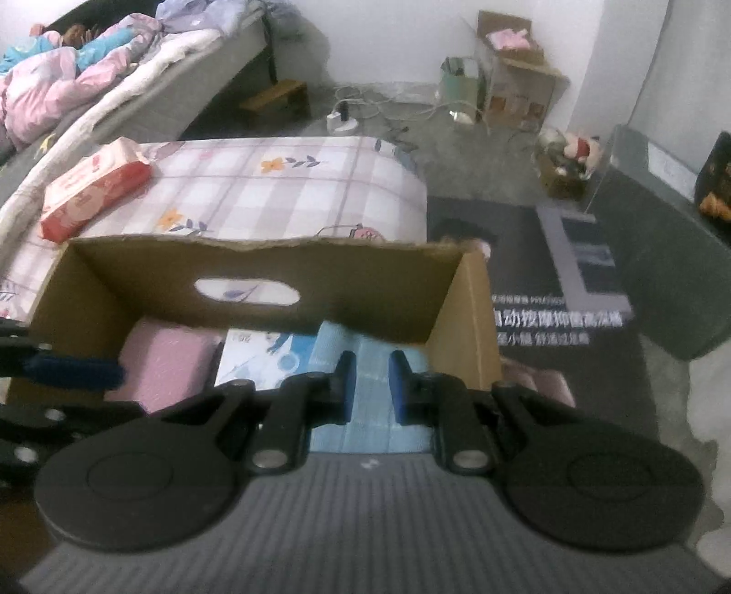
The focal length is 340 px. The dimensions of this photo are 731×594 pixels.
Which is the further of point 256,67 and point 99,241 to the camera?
point 256,67

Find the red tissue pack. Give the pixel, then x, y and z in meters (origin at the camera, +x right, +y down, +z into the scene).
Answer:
(94,190), at (-0.377, -0.129, 0.340)

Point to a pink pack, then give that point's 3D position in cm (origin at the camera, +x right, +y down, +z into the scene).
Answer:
(167, 354), at (-15.8, 5.4, 22.8)

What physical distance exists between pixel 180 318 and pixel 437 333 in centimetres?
19.9

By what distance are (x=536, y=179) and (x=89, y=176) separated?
1.285 metres

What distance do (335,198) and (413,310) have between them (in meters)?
0.194

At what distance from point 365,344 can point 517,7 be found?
1.686 metres

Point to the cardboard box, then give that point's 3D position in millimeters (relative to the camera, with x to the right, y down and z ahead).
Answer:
[462, 320], at (48, 19, 180)

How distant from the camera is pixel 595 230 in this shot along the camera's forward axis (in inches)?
16.79

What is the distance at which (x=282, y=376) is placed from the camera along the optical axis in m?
0.231

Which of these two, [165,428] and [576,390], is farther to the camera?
[576,390]

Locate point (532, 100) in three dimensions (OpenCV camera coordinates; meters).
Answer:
(0.653, -0.753, 1.151)

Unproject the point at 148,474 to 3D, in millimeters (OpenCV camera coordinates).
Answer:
(-41, 35, 46)

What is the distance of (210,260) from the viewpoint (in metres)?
0.198

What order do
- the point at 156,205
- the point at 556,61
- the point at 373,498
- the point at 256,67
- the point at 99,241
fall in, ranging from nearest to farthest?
the point at 373,498, the point at 99,241, the point at 156,205, the point at 556,61, the point at 256,67

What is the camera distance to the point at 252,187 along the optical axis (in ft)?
1.247

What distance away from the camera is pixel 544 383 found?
11.86 inches

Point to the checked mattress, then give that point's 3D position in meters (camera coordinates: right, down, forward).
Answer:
(293, 183), at (-0.092, -0.118, 0.382)

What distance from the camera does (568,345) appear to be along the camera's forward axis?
32.6cm

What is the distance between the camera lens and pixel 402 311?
0.225 m

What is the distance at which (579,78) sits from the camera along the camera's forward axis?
903 millimetres
